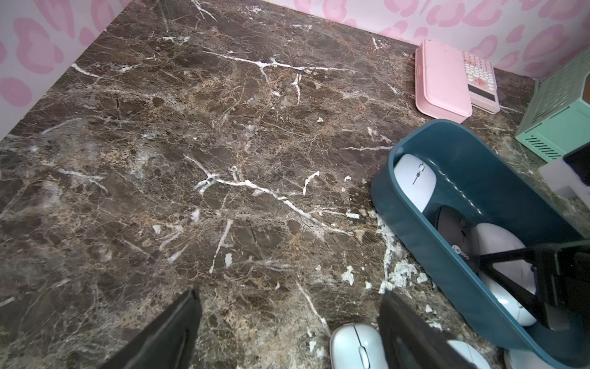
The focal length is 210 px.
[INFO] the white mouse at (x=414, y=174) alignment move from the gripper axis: 16.7cm to the right / 2.4cm down.
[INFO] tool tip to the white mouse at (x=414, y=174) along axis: 18.5cm.
